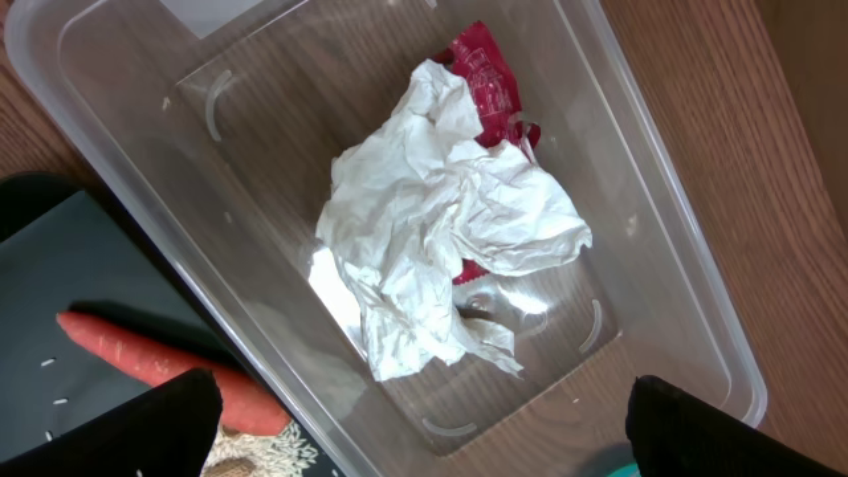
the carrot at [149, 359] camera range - 22.8 cm
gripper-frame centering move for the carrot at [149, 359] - left by 14.8 cm, down by 8.6 cm
